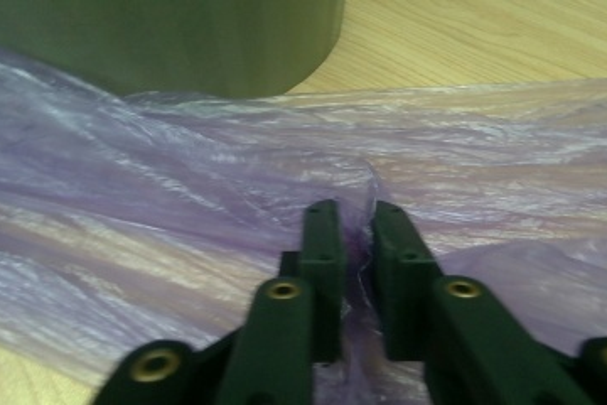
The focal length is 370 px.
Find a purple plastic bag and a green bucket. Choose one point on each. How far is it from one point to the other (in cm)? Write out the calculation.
Purple plastic bag: pixel (216, 194), depth ≈ 10.9 cm
Green bucket: pixel (157, 43), depth ≈ 11.6 cm
Gap in the image plane ≈ 5.3 cm
Depth gap = 11.6 - 10.9 = 0.7 cm
Distance = √(gap in the image plane² + depth gap²) = √(5.3² + 0.7²) = 5.3 cm
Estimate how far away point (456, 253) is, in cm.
9.6
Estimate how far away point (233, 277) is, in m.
0.09
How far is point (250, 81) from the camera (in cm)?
12.9
